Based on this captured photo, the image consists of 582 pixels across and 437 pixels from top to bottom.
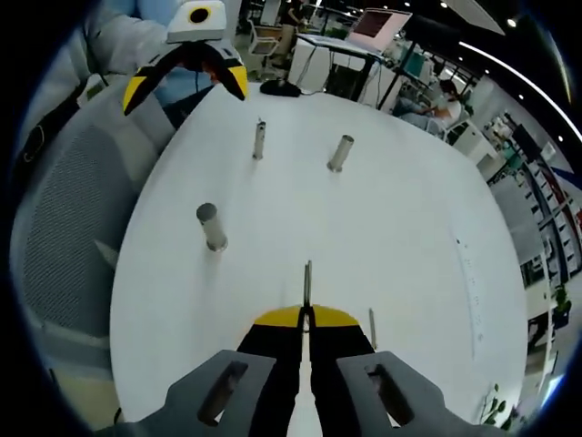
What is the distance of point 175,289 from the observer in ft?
0.55

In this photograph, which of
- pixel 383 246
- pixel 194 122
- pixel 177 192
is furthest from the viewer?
pixel 194 122

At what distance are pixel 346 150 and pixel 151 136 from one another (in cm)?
33.5

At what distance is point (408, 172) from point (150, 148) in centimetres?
52.3

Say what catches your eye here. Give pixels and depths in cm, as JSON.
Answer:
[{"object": "spare cotter pin", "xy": [372, 329], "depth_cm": 19.4}]

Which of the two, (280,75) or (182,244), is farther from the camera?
(280,75)

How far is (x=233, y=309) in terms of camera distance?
0.18 m

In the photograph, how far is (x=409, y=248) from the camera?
268 mm

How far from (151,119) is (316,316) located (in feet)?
1.24

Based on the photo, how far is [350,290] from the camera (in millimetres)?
215

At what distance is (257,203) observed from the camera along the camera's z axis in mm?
246

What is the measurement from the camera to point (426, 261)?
0.867 feet

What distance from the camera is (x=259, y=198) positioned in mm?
251

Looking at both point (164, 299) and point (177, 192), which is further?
point (177, 192)

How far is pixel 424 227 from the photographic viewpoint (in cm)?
30.2

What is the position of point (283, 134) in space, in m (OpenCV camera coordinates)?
(-0.034, -0.164, 0.334)

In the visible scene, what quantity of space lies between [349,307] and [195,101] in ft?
2.02

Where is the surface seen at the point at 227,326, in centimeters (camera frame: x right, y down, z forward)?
(-7.5, 10.7, 16.5)
